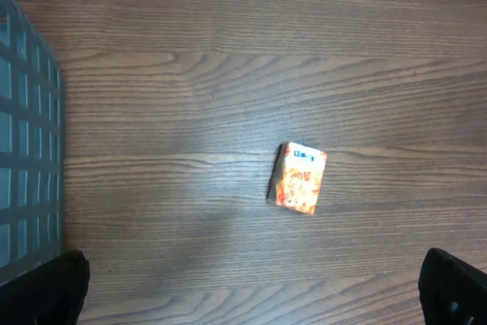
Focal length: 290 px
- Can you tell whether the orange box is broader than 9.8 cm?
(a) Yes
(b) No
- b
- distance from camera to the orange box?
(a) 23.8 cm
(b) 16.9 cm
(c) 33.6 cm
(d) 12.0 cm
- c
